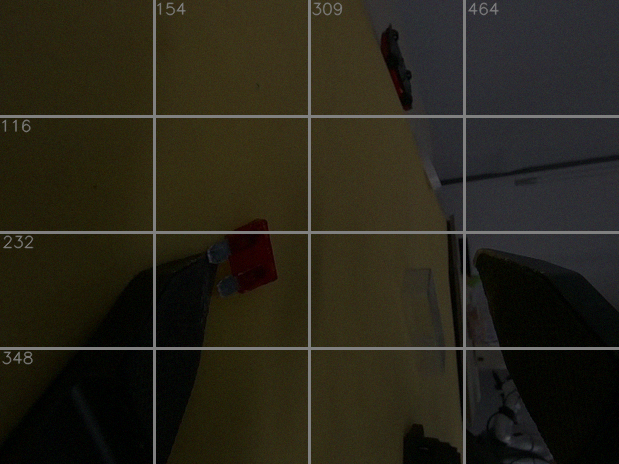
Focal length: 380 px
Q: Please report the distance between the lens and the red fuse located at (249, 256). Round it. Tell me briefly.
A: Somewhere near 10 centimeters.
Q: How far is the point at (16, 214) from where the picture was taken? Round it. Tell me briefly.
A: 6 centimeters, roughly.
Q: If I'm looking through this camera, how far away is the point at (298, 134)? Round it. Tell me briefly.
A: The camera is 16 centimeters from the point at (298, 134).
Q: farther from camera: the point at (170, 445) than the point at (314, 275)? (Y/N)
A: N
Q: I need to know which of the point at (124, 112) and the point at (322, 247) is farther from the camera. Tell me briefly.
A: The point at (322, 247) is farther.
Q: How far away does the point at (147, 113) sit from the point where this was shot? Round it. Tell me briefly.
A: Somewhere near 9 centimeters.
